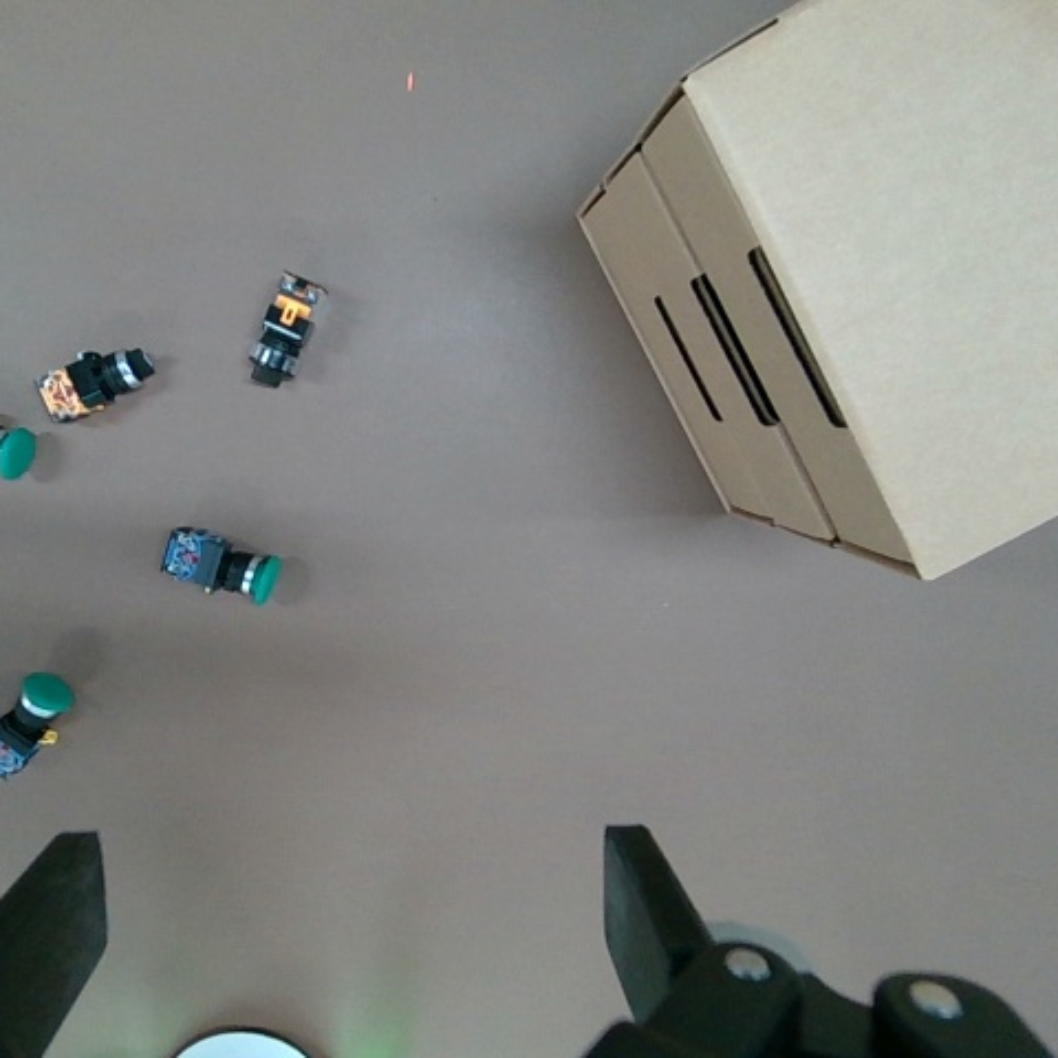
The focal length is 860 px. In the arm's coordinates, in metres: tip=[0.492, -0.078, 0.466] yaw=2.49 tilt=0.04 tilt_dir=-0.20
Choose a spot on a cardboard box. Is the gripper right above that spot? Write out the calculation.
Cardboard box: pixel (849, 236)
Where the gripper would land: (410, 529)
Offset right in the picture ≈ 0.193 m
Offset up in the picture ≈ 0.155 m
Picture right, in the arm's axes = (cos(yaw), sin(yaw)) = (cos(2.49), sin(2.49)) = (-0.795, 0.606)
Picture up, in the arm's axes = (-sin(yaw), cos(yaw)) = (-0.606, -0.795)
Move = offset right * picture right + offset up * picture up = 0.193 * (-0.795, 0.606) + 0.155 * (-0.606, -0.795) = (-0.247, -0.006) m
Target = tip + move = (0.492, -0.078) + (-0.247, -0.006) = (0.245, -0.084) m
Length of the move = sqrt((-0.247)^2 + (-0.006)^2) = 0.247 m
Lined up (within 0.02 m)? 0.247 >= 0.02, so no
